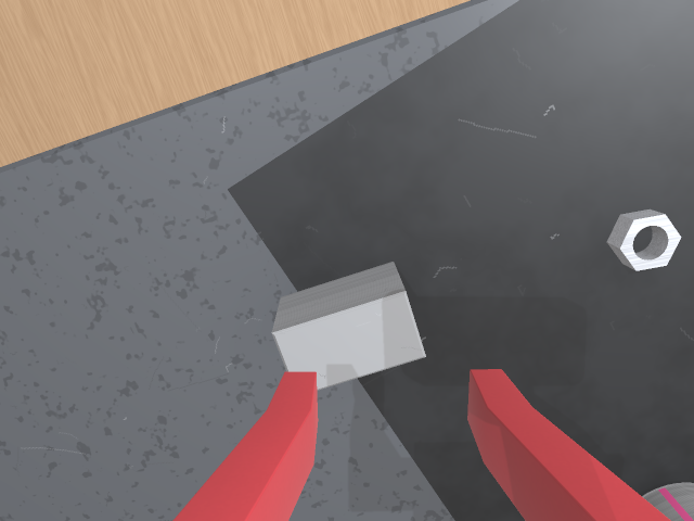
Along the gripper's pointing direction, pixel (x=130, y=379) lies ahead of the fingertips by 0.072 metres.
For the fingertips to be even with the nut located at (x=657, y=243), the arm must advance 0.074 metres.
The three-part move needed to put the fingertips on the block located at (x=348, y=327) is 0.011 metres left, 0.003 metres up and 0.038 metres forward.
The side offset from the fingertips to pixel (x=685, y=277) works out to 0.118 metres right.
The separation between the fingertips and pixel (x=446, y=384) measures 0.089 metres.
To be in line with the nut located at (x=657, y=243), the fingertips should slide 0.103 metres right.
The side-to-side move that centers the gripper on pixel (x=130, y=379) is 0.097 metres left.
